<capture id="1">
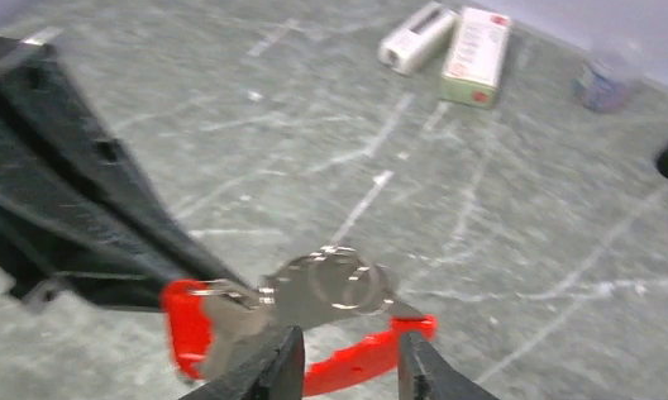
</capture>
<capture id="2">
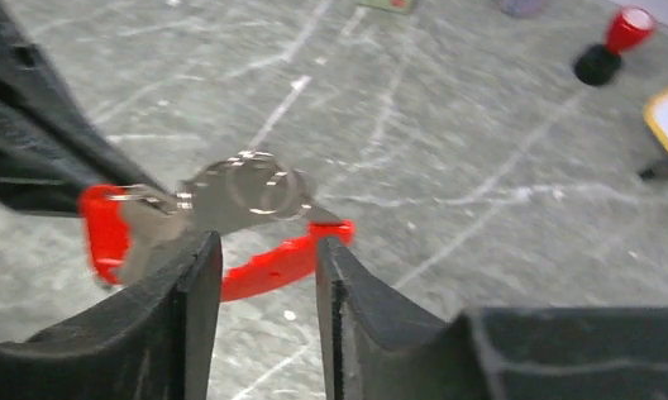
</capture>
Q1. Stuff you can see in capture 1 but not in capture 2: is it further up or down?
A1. up

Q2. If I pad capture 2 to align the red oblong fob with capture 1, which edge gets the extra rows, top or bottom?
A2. top

